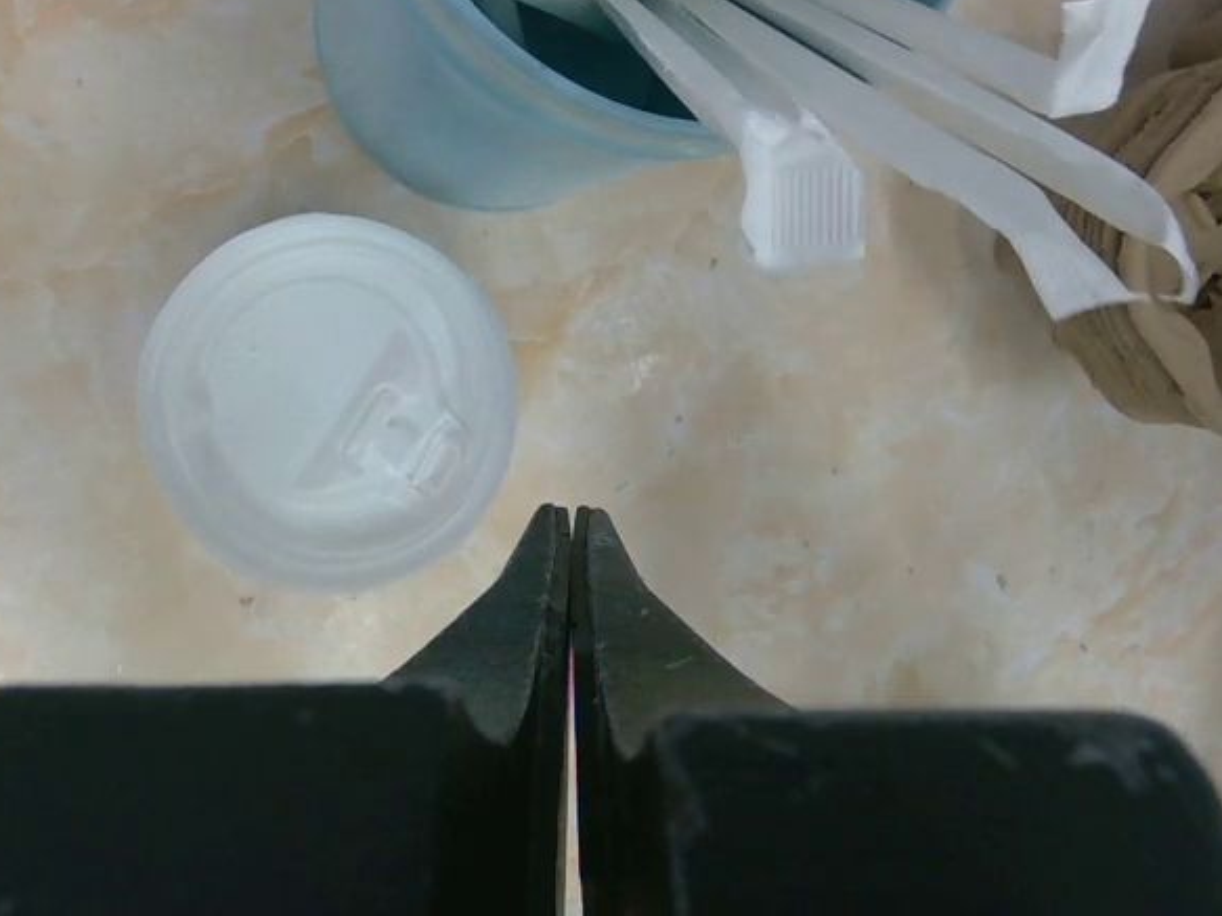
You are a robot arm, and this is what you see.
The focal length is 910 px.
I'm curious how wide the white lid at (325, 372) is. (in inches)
about 3.7 inches
